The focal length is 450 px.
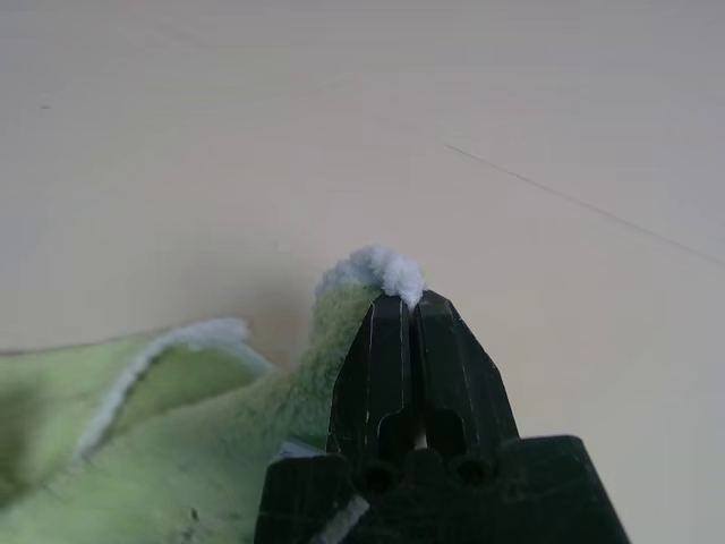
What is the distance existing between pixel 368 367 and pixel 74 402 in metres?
0.179

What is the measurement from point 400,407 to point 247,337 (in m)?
0.205

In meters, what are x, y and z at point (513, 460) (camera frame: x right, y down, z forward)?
(0.023, 0.028, 0.066)

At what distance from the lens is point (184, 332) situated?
263mm

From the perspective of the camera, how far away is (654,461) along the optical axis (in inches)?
10.00

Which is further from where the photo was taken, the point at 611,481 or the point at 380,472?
the point at 611,481

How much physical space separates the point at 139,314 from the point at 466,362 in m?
0.238

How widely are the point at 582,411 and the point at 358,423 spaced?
240 mm

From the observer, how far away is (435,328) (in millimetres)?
100

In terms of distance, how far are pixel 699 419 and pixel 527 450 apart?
0.286m

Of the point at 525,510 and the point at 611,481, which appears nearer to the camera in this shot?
the point at 525,510

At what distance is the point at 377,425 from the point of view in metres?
0.077

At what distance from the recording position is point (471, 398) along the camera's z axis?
80 millimetres

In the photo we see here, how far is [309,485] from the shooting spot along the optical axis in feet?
0.217

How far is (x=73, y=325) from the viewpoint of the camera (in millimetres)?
260

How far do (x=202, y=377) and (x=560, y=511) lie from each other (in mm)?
191

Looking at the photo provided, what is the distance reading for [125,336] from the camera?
0.854 feet

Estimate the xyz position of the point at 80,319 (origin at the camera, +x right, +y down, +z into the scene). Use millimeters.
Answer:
(-164, 28, 264)

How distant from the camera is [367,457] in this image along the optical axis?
72mm

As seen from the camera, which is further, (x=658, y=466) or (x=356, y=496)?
(x=658, y=466)

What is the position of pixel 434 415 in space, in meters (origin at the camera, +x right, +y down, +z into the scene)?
(0.014, 0.026, 0.081)
